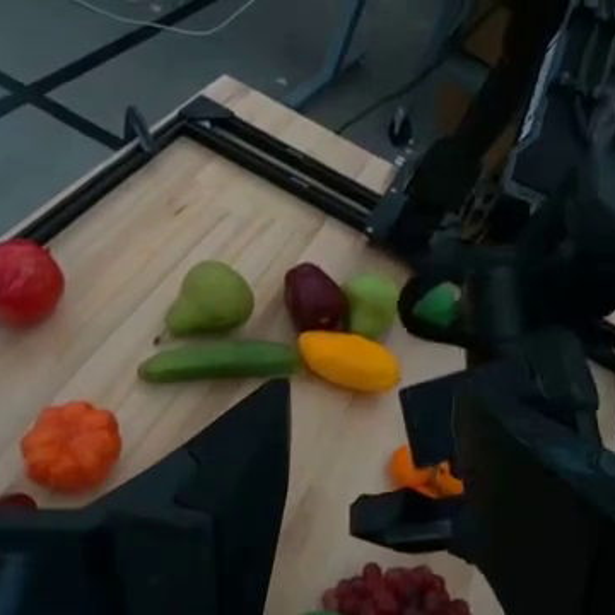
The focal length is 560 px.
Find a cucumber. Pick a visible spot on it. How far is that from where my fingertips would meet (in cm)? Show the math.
Where the fingertips would meet: at (379, 409), depth ≈ 11.0 cm
Cucumber: at (231, 357), depth ≈ 57.4 cm
Forward = object depth − fingertip depth = 57.4 − 11.0 = 46.4 cm
Right of the fingertips ≈ -11.1 cm
Down from the fingertips ≈ 2.8 cm
Total distance = √(forward² + right² + down²) = √(46.4² + (-11.1)² + 2.8²) = 47.8 cm
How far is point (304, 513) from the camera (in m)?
0.533
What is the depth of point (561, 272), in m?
0.242
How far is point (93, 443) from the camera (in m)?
0.454
